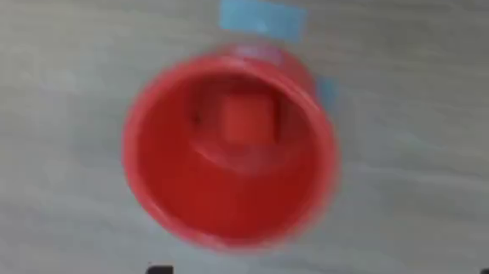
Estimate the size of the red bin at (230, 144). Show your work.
Actual span: about 9.5 cm
Edges: (130, 184), (326, 119)
Span in the image = sqrt((326 - 130)^2 + (184 - 119)^2) = 206 px
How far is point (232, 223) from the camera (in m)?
0.252
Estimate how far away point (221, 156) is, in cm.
30.0
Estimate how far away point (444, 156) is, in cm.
28.1
